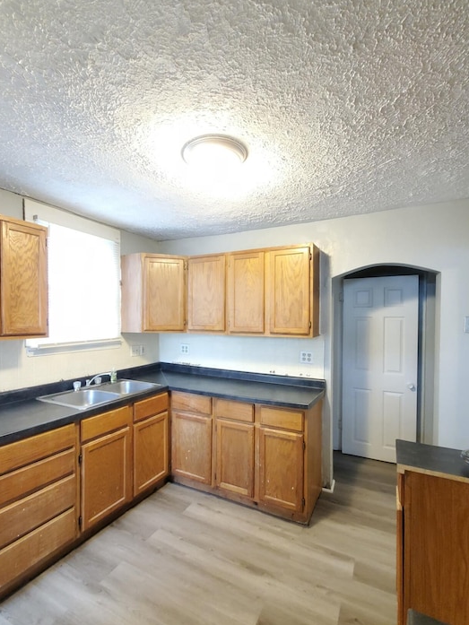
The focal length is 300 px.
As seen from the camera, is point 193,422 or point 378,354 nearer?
point 193,422

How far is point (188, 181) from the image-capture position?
1988mm

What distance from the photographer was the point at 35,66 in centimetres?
109

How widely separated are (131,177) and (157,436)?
7.02ft

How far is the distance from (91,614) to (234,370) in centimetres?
205

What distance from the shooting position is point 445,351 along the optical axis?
2.38 m

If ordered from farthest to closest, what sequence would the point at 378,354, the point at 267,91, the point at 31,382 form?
the point at 378,354 > the point at 31,382 > the point at 267,91

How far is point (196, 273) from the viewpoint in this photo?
3060 mm

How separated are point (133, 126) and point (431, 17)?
1191 millimetres

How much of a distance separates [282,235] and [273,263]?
52 centimetres

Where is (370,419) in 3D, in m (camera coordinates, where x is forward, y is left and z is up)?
(3.37, -1.54, -1.21)

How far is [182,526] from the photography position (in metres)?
2.22

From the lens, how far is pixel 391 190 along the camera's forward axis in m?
2.16

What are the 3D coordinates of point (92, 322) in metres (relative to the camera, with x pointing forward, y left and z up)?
(2.83, 1.35, -0.10)

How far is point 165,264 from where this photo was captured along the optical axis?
10.1ft

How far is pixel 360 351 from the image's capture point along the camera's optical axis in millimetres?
3445

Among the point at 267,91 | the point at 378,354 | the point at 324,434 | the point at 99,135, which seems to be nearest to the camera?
the point at 267,91

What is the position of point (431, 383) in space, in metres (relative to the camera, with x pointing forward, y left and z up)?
(3.10, -2.05, -0.74)

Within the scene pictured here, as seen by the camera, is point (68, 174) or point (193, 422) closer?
point (68, 174)

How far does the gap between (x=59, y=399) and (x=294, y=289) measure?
2.13m

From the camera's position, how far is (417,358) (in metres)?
3.13

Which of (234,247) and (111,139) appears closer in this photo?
(111,139)

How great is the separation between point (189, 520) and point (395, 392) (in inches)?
95.1
